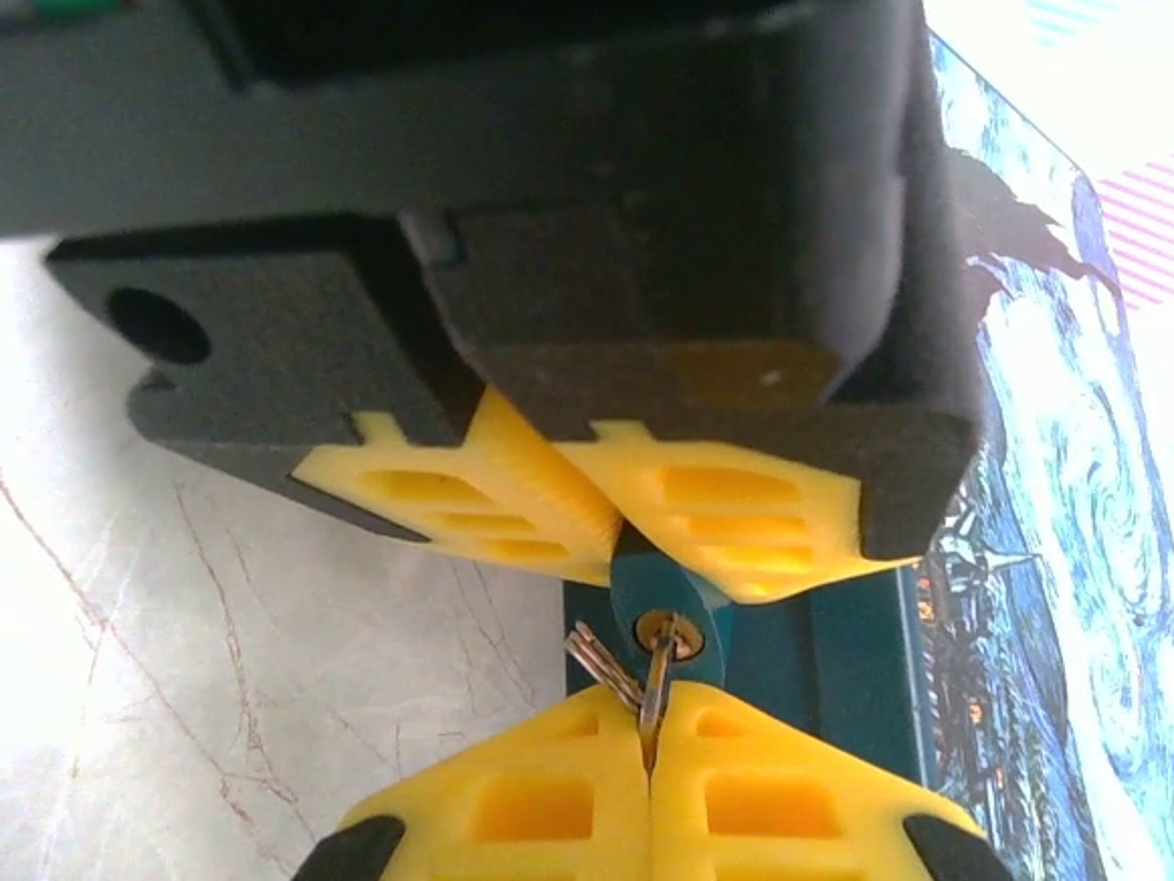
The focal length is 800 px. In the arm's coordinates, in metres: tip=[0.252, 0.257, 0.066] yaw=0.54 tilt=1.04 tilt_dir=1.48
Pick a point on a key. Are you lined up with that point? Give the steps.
Key: pixel (655, 677)
Where the gripper would land, going straight down: (413, 719)
Offset right in the picture ~ -0.007 m (as if seen from straight overhead; perspective puts the point's pixel right of the landing spot)
Offset up in the picture ~ 0.006 m
Picture right, in the arm's axes = (cos(yaw), sin(yaw)) = (cos(0.54), sin(0.54)) = (0.858, 0.514)
Picture up, in the arm's axes = (-sin(yaw), cos(yaw)) = (-0.514, 0.858)
Move = offset right * picture right + offset up * picture up = -0.007 * (0.858, 0.514) + 0.006 * (-0.514, 0.858) = (-0.009, 0.002) m
Goal = tip + move = (0.252, 0.257) + (-0.009, 0.002) = (0.243, 0.259) m
Distance to move = sqrt((-0.009)**2 + 0.002**2) = 0.009 m
Lined up (within 0.02 m)? 0.009 < 0.02, so yes
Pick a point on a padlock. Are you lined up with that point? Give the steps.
Padlock: pixel (651, 599)
Where the gripper would land, going straight down: (413, 719)
Offset right in the picture ~ -0.008 m (as if seen from straight overhead; perspective puts the point's pixel right of the landing spot)
Offset up in the picture ~ 0.014 m
Picture right, in the arm's axes = (cos(yaw), sin(yaw)) = (cos(0.54), sin(0.54)) = (0.858, 0.514)
Picture up, in the arm's axes = (-sin(yaw), cos(yaw)) = (-0.514, 0.858)
Move = offset right * picture right + offset up * picture up = -0.008 * (0.858, 0.514) + 0.014 * (-0.514, 0.858) = (-0.014, 0.008) m
Goal = tip + move = (0.252, 0.257) + (-0.014, 0.008) = (0.238, 0.265) m
Distance to move = sqrt((-0.014)**2 + 0.008**2) = 0.016 m
Lined up (within 0.02 m)? 0.016 < 0.02, so yes
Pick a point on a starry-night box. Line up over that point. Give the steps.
Starry-night box: pixel (1033, 548)
Where the gripper would land, going straight down: (413, 719)
Offset right in the picture ~ 0.067 m
Offset up in the picture ~ 0.026 m
Picture right, in the arm's axes = (cos(yaw), sin(yaw)) = (cos(0.54), sin(0.54)) = (0.858, 0.514)
Picture up, in the arm's axes = (-sin(yaw), cos(yaw)) = (-0.514, 0.858)
Move = offset right * picture right + offset up * picture up = 0.067 * (0.858, 0.514) + 0.026 * (-0.514, 0.858) = (0.044, 0.057) m
Goal = tip + move = (0.252, 0.257) + (0.044, 0.057) = (0.296, 0.314) m
Distance to move = sqrt(0.044**2 + 0.057**2) = 0.072 m
Lined up to begin with (within 0.02 m)? 0.072 >= 0.02, so no
